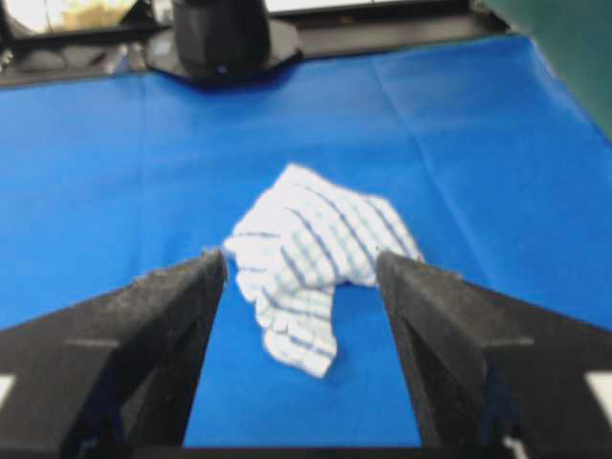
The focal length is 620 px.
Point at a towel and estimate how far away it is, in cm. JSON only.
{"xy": [313, 234], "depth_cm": 44.9}
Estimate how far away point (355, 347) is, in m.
0.444
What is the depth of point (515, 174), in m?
0.609
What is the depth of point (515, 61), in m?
0.803
